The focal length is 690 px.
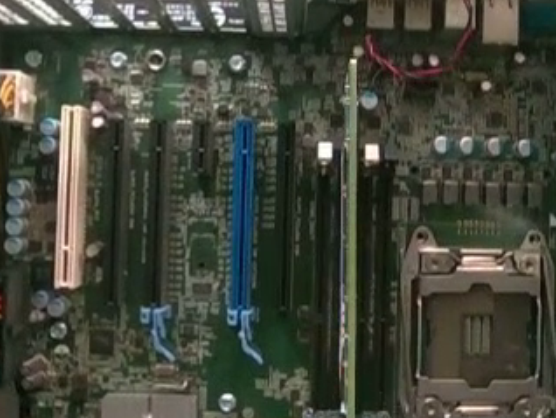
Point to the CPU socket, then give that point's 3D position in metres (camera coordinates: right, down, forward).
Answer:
[474,326], at (0.096, 0.057, 0.333)

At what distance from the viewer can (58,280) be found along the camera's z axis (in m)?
0.33

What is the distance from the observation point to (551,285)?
13.12 inches

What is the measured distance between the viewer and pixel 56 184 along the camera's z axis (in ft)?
1.12

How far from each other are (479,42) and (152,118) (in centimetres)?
16.0

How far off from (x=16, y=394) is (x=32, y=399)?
0.082ft

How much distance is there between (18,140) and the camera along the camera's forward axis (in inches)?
13.46

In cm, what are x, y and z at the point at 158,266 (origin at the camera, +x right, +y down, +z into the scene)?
(-5.6, 2.7, 33.1)

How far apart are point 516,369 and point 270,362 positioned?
4.73 inches

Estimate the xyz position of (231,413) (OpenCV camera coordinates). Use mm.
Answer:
(-22, 99, 340)

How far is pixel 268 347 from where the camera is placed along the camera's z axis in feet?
1.11

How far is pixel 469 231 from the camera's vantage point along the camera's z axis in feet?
1.10

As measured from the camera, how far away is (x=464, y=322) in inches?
13.13

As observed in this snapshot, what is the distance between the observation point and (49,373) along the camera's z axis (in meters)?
0.34

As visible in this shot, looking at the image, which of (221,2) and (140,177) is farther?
(140,177)

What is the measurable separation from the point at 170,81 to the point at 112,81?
0.03 m

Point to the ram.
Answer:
(352,238)
